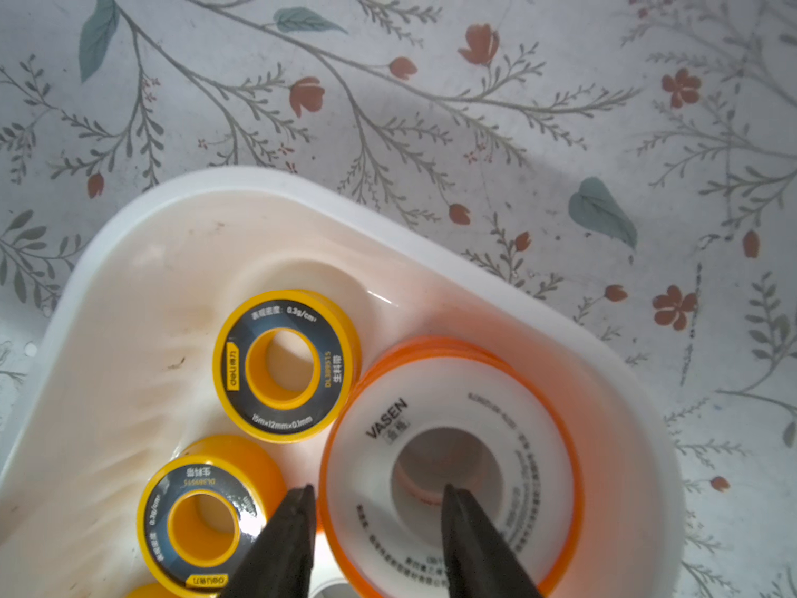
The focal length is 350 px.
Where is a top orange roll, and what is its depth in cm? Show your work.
Pixel: (450, 394)
Opposite edges: (324, 525), (569, 434)
Apparent size = √((569 - 324)² + (525 - 434)²) = 261 px
True size ≈ 7.3 cm
Distance = focal length × true size / apparent size = 350 × 7.3 / 261 = 9.8 cm
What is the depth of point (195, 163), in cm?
15.7
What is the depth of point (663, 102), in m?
0.142
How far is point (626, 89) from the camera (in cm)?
14.3
